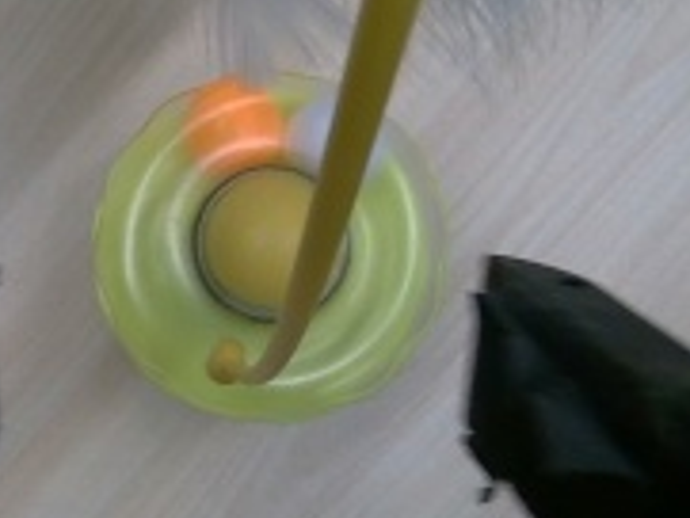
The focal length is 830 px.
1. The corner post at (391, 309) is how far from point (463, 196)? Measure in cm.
No corner post in view.
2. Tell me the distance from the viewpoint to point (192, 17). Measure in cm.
25.3 cm.
